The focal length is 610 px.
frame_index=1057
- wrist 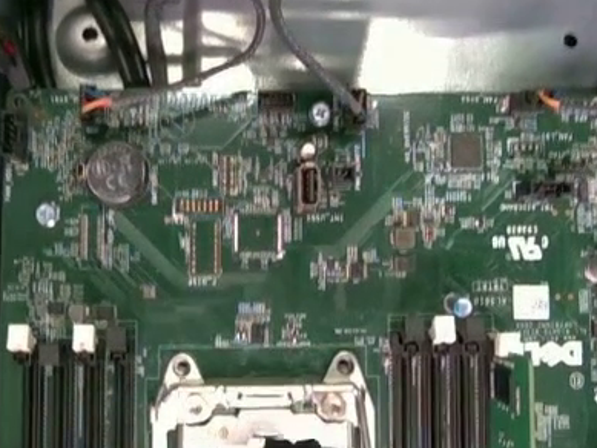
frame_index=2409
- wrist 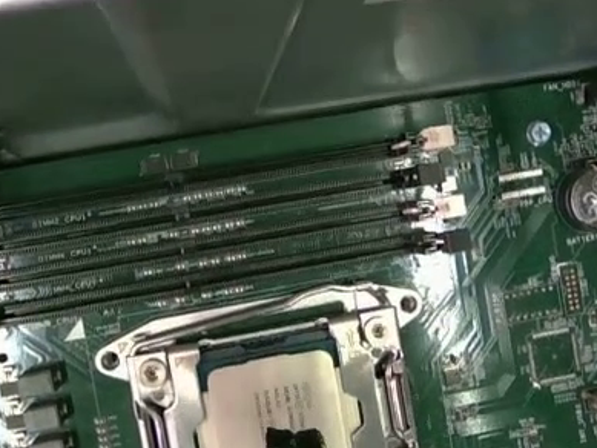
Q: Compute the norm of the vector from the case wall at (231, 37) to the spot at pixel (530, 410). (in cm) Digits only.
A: 16.1
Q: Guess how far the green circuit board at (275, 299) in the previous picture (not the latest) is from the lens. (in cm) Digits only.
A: 21.1
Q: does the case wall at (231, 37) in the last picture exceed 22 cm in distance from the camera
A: Nope.
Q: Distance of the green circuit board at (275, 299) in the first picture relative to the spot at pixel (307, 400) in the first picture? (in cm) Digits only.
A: 3.5
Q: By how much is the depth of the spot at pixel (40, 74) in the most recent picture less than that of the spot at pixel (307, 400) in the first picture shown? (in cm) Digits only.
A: 9.6
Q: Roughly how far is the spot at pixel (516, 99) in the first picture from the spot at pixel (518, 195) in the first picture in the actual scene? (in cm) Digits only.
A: 3.5
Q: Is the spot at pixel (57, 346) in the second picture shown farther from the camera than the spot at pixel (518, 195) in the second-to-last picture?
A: Nope.
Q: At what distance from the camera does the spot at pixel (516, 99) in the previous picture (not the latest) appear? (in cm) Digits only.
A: 22.2
